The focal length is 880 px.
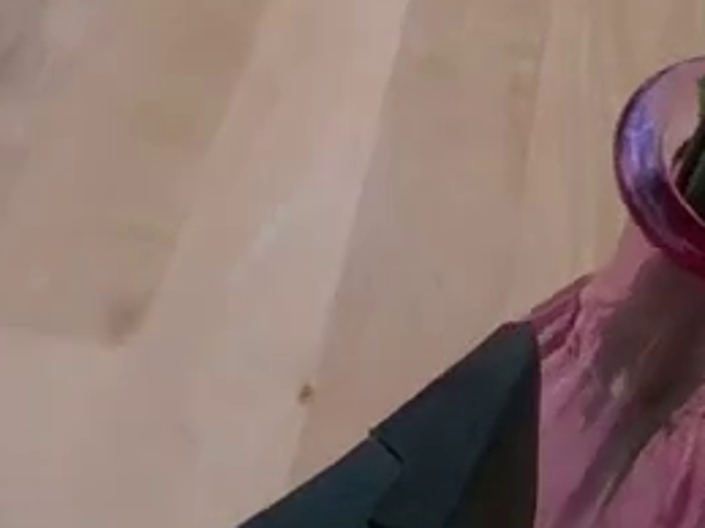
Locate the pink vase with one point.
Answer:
(695, 366)

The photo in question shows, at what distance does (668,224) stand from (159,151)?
20.2cm

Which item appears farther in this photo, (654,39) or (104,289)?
(654,39)

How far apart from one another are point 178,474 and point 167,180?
0.288 ft

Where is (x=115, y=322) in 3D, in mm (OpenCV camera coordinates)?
(-59, 15, 252)

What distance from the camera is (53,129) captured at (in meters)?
0.285

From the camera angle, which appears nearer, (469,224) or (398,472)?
(398,472)

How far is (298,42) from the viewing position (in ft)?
0.990

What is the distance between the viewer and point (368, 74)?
29.4cm

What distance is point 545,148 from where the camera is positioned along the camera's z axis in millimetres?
278

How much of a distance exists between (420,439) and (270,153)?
0.210 m

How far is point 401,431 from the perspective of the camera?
7.8 cm

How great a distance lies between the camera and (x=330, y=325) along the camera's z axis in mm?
249

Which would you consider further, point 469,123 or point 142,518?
point 469,123

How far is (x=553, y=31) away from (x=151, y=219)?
0.486ft

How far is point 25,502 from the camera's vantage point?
0.229 meters

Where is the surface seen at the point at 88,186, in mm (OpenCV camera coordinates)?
(-73, -23, 274)

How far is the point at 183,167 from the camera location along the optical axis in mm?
277
